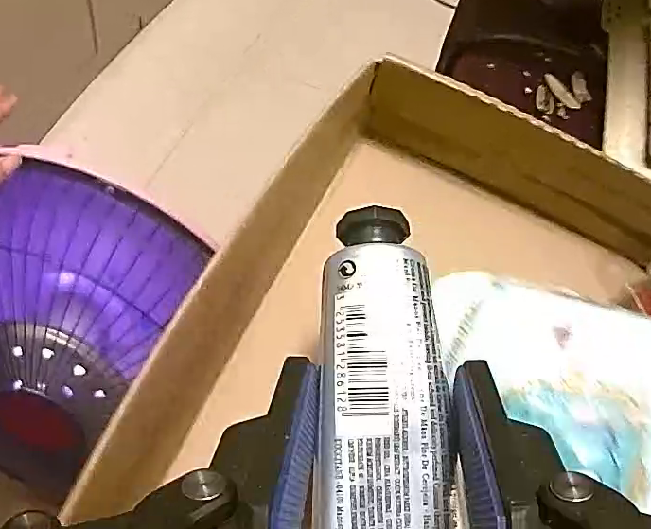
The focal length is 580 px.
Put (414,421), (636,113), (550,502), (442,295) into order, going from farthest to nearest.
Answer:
1. (636,113)
2. (442,295)
3. (414,421)
4. (550,502)

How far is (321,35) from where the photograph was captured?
131.2cm

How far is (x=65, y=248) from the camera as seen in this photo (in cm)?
39.3

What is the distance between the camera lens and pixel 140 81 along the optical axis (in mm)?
1175

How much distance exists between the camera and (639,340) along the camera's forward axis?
129mm

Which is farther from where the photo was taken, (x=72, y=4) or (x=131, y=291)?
(x=72, y=4)

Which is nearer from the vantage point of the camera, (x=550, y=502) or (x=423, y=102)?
(x=550, y=502)

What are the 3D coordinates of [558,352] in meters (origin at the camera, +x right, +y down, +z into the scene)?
(0.052, 0.020, 0.123)

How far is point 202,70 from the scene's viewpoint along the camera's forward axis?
1.212 metres

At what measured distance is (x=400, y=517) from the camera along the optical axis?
99mm

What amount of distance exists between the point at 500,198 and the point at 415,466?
13.9cm

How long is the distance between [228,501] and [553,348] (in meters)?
0.080

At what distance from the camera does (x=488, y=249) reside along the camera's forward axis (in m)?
0.206

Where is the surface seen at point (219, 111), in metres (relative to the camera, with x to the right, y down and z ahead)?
(-0.222, -0.313, 1.164)

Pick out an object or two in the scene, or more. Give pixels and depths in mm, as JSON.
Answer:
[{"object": "purple basket", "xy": [41, 305], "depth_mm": 415}, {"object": "cardboard box", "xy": [239, 267], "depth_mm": 163}, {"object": "silver tube", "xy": [386, 437], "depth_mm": 108}]

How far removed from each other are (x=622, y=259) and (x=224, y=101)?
3.527 feet

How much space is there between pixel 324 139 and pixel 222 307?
0.215 feet

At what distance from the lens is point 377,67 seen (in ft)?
0.641
